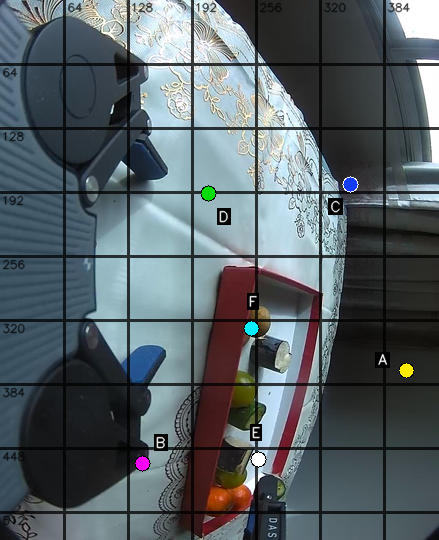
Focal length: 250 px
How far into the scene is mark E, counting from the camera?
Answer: 28.9 cm
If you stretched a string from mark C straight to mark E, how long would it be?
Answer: 70.5 cm
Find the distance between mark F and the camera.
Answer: 21.6 cm
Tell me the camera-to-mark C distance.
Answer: 64.3 cm
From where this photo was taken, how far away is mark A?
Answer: 92.0 cm
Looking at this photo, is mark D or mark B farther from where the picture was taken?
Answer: mark D
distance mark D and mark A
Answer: 130.6 cm
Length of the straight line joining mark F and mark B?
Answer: 15.5 cm
